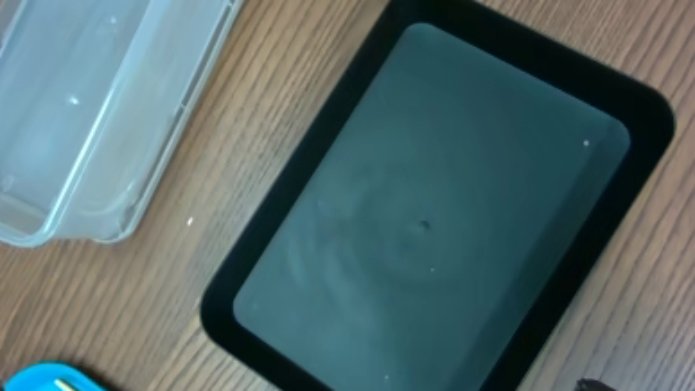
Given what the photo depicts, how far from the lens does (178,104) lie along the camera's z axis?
0.41m

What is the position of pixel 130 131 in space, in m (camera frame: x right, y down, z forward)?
(-0.143, -0.042, 0.371)

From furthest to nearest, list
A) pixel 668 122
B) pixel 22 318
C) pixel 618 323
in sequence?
pixel 22 318 > pixel 618 323 > pixel 668 122

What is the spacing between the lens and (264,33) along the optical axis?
428 mm

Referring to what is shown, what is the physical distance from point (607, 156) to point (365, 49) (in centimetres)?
17.2

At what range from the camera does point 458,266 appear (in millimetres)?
389

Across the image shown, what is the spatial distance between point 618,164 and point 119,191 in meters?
0.33

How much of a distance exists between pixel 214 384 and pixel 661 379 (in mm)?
282

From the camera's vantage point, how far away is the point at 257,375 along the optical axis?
1.290 ft

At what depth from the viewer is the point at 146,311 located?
1.336ft

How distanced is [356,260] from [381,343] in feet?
0.18

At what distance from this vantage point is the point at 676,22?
1.311 feet

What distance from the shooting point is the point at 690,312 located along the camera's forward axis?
374mm

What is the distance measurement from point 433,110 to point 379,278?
0.12 m

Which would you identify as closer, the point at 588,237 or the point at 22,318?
the point at 588,237

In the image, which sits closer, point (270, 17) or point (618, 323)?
point (618, 323)

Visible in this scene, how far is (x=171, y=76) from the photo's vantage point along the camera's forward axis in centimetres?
39.7

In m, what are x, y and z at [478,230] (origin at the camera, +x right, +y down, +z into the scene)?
(0.084, 0.023, 0.391)

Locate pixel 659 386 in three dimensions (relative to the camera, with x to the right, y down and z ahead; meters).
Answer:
(0.186, 0.115, 0.370)

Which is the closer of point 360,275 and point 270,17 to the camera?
point 360,275

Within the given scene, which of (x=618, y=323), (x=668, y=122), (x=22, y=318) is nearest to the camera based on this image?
(x=668, y=122)

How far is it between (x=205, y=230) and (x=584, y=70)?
26.8 centimetres

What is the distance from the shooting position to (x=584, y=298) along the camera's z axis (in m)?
0.38
